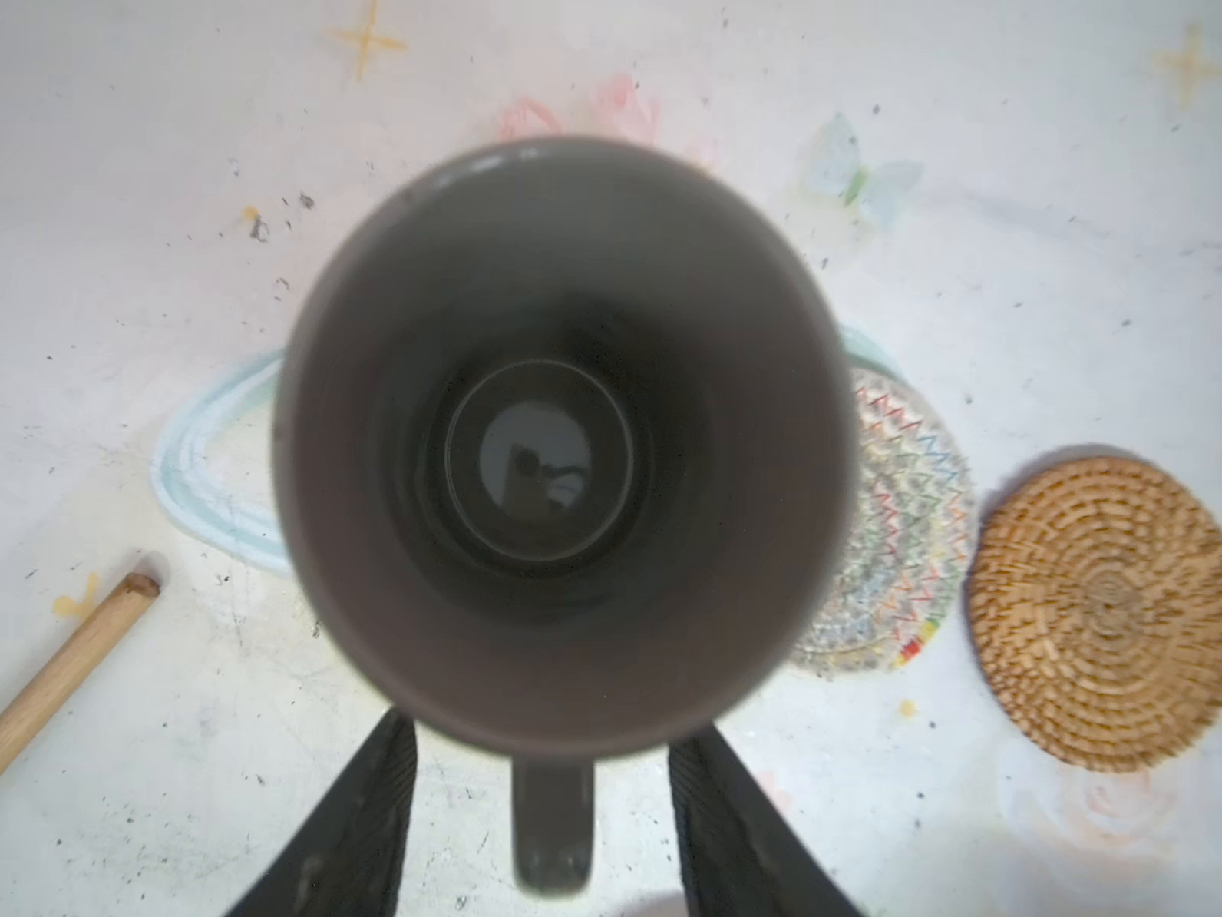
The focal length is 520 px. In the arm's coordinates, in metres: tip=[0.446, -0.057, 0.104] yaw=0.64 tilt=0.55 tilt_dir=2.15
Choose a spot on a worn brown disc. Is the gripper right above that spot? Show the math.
Worn brown disc: at (1104, 587)
Going straight down, the gripper lands at: (541, 743)
Gap right in the picture ≈ 0.214 m
Gap up in the picture ≈ 0.008 m
Picture right, in the arm's axes = (cos(yaw), sin(yaw)) = (cos(0.64), sin(0.64)) = (0.802, 0.597)
Picture up, in the arm's axes = (-sin(yaw), cos(yaw)) = (-0.597, 0.802)
Move = gap right × picture right + gap up × picture up = 0.214 × (0.802, 0.597) + 0.008 × (-0.597, 0.802) = (0.167, 0.134) m
New position = tip + move = (0.446, -0.057) + (0.167, 0.134) = (0.613, 0.077) m
Distance to move = √(0.167² + 0.134²) = 0.214 m
Lined up (within 0.02 m)? 0.214 ≥ 0.02, so no
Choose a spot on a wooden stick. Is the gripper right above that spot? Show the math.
Wooden stick: at (24, 718)
Going straight down, the gripper lands at: (541, 743)
Gap right in the picture ≈ -0.164 m
Gap up in the picture ≈ -0.025 m, after correcting for the viewing angle (in raw pixels, the point is above the landing spot)
Picture right, in the arm's axes = (cos(yaw), sin(yaw)) = (cos(0.64), sin(0.64)) = (0.802, 0.597)
Picture up, in the arm's axes = (-sin(yaw), cos(yaw)) = (-0.597, 0.802)
Move = gap right × picture right + gap up × picture up = -0.164 × (0.802, 0.597) + (-0.025) × (-0.597, 0.802) = (-0.117, -0.118) m
New position = tip + move = (0.446, -0.057) + (-0.117, -0.118) = (0.329, -0.175) m
Distance to move = √((-0.117)² + (-0.118)²) = 0.166 m
Lined up (within 0.02 m)? 0.166 ≥ 0.02, so no
